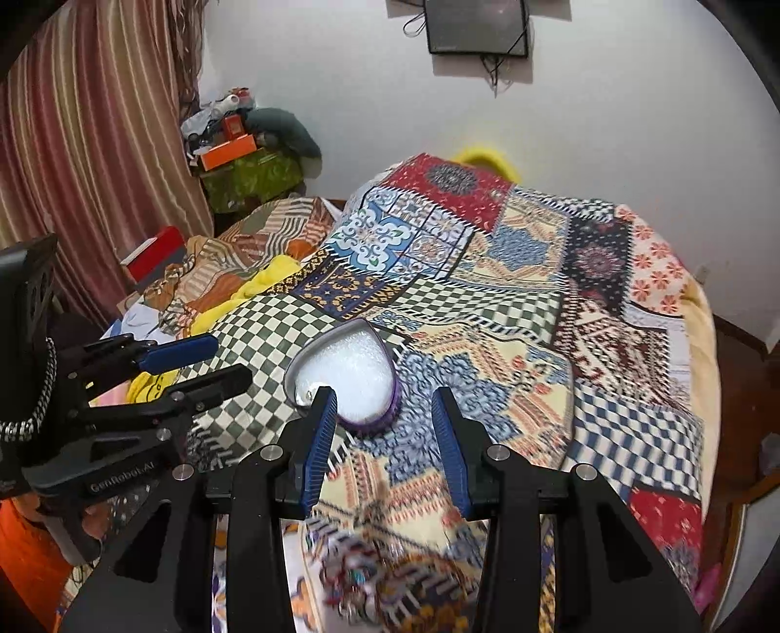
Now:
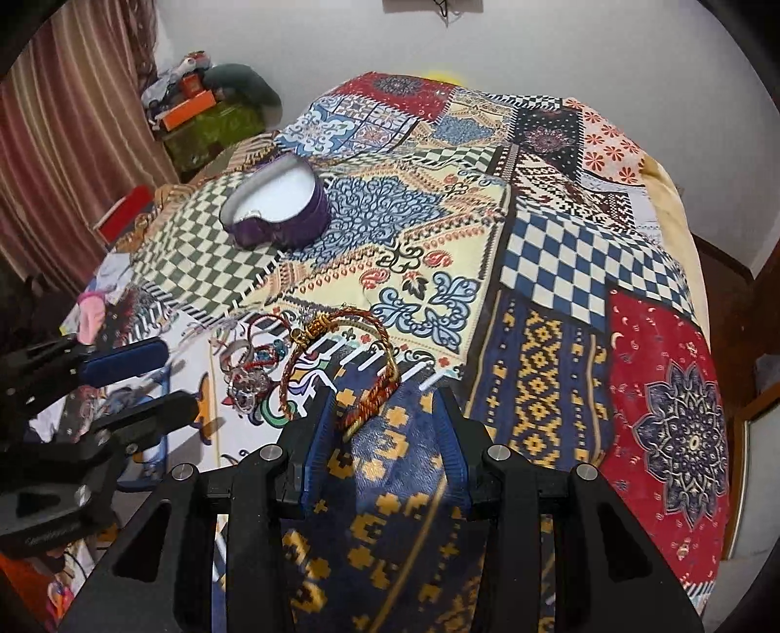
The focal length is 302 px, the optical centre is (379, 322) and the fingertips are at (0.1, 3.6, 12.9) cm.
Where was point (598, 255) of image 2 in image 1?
[632, 458]
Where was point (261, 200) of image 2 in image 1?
[328, 373]
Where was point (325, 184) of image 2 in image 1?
[395, 357]
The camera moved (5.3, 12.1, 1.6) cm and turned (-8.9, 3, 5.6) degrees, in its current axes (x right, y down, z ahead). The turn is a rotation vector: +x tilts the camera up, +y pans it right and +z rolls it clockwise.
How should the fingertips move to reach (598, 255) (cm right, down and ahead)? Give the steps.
Match in image 1: (632, 458)
Lens distortion: too large to triangulate
Estimated depth ~ 18.4 cm
Right of the camera ~ 16.9 cm
Down from the camera ~ -5.2 cm
Offset = (right, down, depth) - fingertips = (16.9, -5.2, 18.4) - (0.1, 3.6, 12.9) = (16.8, -8.8, 5.5) cm
Would closing now pinch that exact spot? no
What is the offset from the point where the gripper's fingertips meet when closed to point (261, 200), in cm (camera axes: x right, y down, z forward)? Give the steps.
Match in image 1: (328, 373)
Lens distortion: too large to triangulate
Estimated depth ~ 24.8 cm
Right of the camera ~ -11.0 cm
Down from the camera ~ -11.2 cm
Offset = (right, down, depth) - fingertips = (-11.0, -11.2, 24.8) - (0.1, 3.6, 12.9) = (-11.1, -14.8, 11.9) cm
Would closing now pinch that exact spot? no
